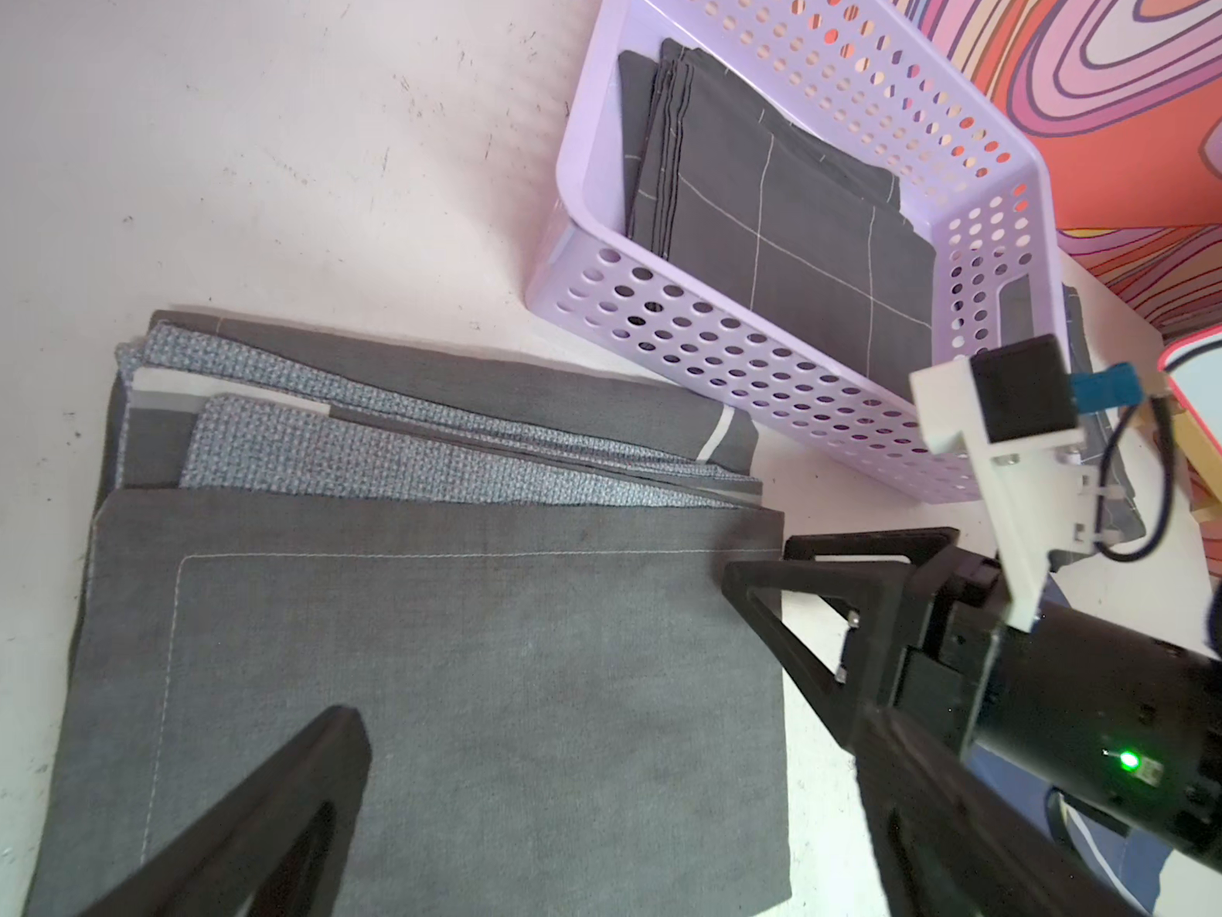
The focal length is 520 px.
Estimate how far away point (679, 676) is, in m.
0.247
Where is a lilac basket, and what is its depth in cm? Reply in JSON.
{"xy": [825, 52], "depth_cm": 34.1}
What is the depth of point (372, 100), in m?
0.239
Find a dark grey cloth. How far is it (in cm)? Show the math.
Location: (553, 670)
Endpoints: (67, 703), (781, 703)
Apparent size = 781 - 67 = 714 px
Actual size ≈ 28.2 cm
Distance from the camera = focal length * actual size / apparent size = 520 * 28.2 / 714 = 20.5 cm
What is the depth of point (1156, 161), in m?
0.507
